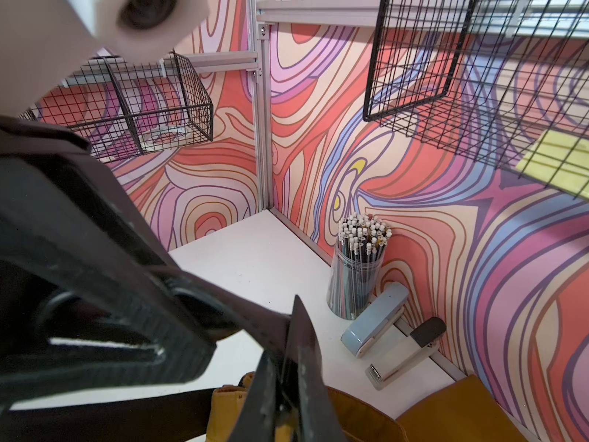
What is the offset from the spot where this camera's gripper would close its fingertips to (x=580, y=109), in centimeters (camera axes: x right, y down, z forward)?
(28.5, -15.4, 15.3)

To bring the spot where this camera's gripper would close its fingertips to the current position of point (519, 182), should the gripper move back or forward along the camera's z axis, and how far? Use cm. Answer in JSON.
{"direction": "forward", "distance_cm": 21.2}

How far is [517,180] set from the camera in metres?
0.309

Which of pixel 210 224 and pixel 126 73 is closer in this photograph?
pixel 126 73

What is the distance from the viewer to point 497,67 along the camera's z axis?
0.284 metres

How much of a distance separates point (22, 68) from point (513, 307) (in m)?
0.511

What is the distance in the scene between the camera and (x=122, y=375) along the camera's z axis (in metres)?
0.080

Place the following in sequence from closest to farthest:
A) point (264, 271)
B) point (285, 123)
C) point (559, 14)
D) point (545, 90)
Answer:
point (559, 14) < point (545, 90) < point (264, 271) < point (285, 123)

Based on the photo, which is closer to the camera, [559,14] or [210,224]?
[559,14]

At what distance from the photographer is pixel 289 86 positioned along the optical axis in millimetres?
564

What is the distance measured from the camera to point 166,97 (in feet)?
1.638

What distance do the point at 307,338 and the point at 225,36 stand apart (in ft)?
2.005

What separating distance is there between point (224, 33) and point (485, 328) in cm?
70.9

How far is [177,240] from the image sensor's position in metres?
0.676

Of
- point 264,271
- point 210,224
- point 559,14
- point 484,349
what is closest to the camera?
point 559,14

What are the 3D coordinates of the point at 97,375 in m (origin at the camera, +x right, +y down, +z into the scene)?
(-0.063, 0.046, 0.078)

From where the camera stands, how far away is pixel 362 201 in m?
0.508

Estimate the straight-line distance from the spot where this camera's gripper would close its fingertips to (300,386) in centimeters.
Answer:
2.5

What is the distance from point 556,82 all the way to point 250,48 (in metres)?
0.536

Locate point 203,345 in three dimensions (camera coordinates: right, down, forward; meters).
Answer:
(-0.031, 0.039, 0.082)

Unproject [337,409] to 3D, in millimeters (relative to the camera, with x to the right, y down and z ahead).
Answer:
(59, 239, 337)

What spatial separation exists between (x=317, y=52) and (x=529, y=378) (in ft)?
1.991

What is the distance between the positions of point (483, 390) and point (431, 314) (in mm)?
123

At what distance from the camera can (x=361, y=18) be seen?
0.353 m

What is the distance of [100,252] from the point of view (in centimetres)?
7.0

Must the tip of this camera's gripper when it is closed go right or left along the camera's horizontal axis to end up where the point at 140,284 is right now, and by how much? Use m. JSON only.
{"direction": "left", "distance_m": 0.046}

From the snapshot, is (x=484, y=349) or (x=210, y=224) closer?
(x=484, y=349)
